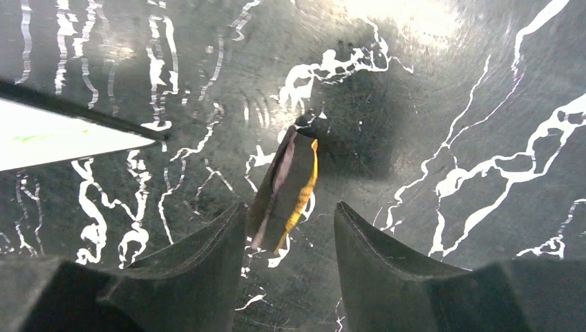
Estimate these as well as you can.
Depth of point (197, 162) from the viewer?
It's about 20.8 cm away.
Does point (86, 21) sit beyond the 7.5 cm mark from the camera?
Yes
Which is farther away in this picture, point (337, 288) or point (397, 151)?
Point (337, 288).
